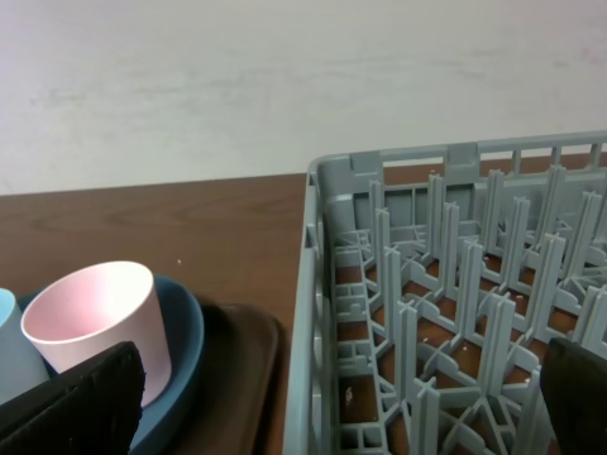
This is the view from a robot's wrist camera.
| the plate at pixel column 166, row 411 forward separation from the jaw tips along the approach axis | 0.093 metres |
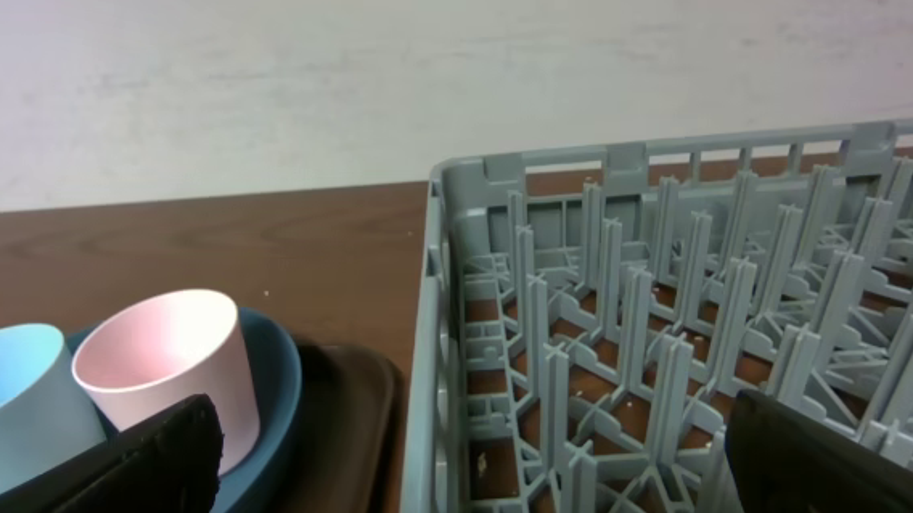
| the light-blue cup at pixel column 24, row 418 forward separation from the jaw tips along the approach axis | 0.105 metres |
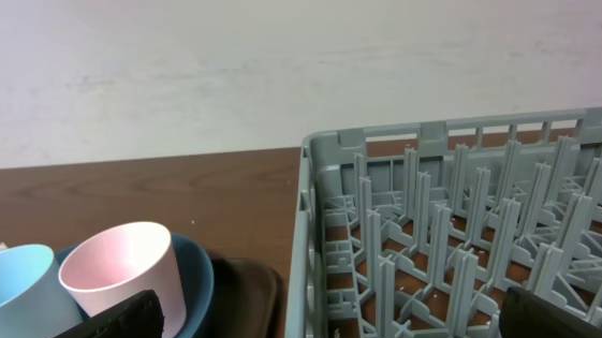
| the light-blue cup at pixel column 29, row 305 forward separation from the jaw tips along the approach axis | 0.104 metres |
